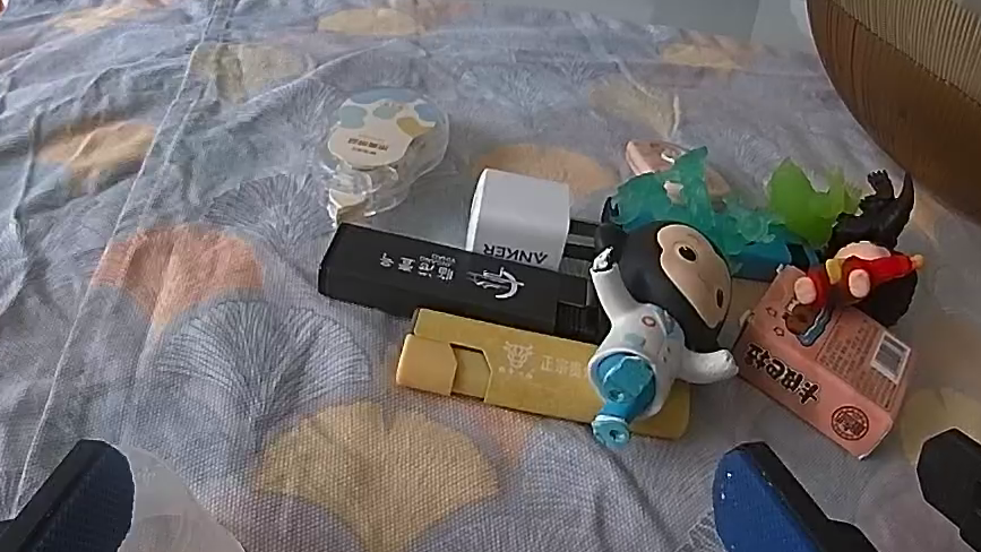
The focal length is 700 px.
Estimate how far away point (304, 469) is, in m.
0.160
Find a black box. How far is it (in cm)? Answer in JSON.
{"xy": [458, 270], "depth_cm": 20.2}
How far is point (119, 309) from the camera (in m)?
0.192
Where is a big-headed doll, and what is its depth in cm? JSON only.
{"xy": [664, 307], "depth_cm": 17.4}
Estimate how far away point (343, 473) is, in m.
0.161
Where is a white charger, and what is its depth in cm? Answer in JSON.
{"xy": [517, 209], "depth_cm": 20.7}
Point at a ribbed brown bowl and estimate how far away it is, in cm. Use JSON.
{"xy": [980, 123], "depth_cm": 21.0}
